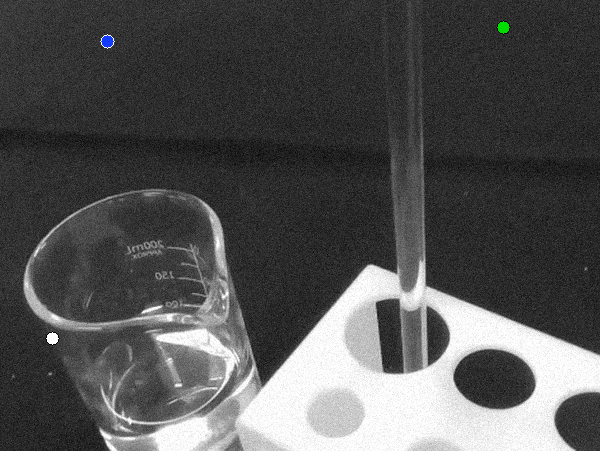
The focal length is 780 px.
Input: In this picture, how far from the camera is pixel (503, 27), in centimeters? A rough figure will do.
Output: 52
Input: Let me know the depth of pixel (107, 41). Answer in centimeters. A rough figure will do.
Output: 59
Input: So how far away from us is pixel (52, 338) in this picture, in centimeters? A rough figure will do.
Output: 25
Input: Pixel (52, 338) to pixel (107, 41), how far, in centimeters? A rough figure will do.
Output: 38
